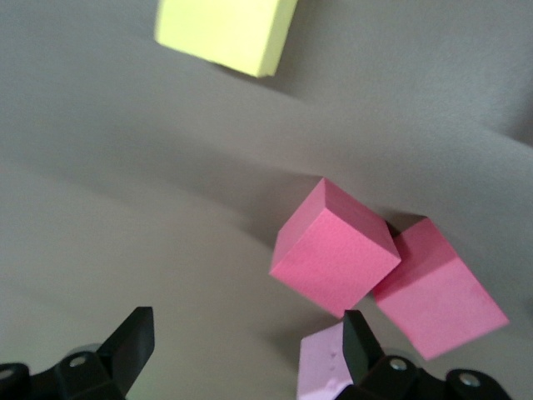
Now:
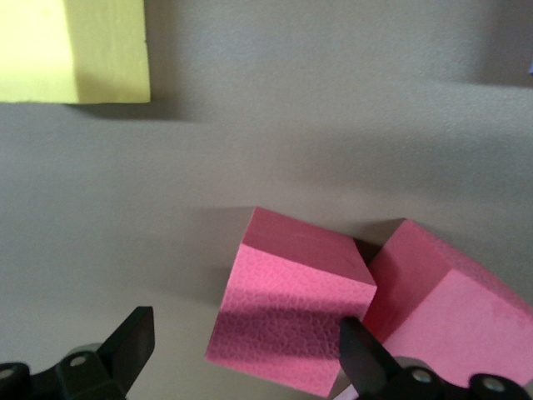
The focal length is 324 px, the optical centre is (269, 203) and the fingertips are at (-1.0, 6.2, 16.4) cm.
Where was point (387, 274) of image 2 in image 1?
[403, 252]
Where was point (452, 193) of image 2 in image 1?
[465, 209]
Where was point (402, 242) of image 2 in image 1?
[419, 232]
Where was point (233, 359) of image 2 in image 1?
[290, 279]
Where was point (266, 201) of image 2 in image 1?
[334, 176]
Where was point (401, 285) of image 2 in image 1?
[412, 263]
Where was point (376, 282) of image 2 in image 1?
[401, 256]
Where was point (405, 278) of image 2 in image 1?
[416, 259]
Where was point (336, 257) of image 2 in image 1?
[377, 233]
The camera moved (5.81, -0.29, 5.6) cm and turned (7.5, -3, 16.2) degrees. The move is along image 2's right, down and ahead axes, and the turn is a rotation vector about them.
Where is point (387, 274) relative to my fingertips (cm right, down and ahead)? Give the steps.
Same point in image 1: (403, 252)
Lens distortion: small
Without the rotation = (403, 252) rotated by (-7.5, 3, -16.2) degrees = (441, 253)
Parallax in x = 441 - 387 = 54 px
Pixels from centre = 441 - 269 = 172 px
Depth = (focal length × move right - pixels from centre × move ahead) / parallax = (324 × 5.81 - 172 × 5.6) / 54 = (1882.44 - 963.2) / 54 = 919.24 / 54 = 17.0 cm
Right of the camera = (x - centre x) × depth / focal length = (387 - 269) × 17.0 / 324 = 6.2 cm
Down from the camera = (y - centre y) × depth / focal length = (274 - 203) × 17.0 / 324 = 3.7 cm
From the fingertips = (right, down, depth) - fingertips = (6.2, 3.7, 17.0) - (-1.0, 6.2, 16.4) = (7.2, -2.5, 0.6) cm
Would closing now pinch that exact spot? no
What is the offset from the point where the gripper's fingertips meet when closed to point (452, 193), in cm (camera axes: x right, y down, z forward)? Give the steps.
Same point in image 1: (465, 209)
Lens distortion: small
Without the rotation = (465, 209) rotated by (-7.5, 3, -16.2) degrees = (488, 193)
Parallax in x = 488 - 452 = 36 px
Pixels from centre = 488 - 269 = 219 px
Depth = (focal length × move right - pixels from centre × move ahead) / parallax = (324 × 5.81 - 219 × 5.6) / 36 = (1882.44 - 1226.4) / 36 = 656.04 / 36 = 18.2 cm
Right of the camera ≈ 10.5 cm
Down from the camera ≈ -0.6 cm
From the fingertips = (right, down, depth) - fingertips = (10.5, -0.6, 18.2) - (-1.0, 6.2, 16.4) = (11.5, -6.8, 1.8) cm
Would closing now pinch that exact spot? no
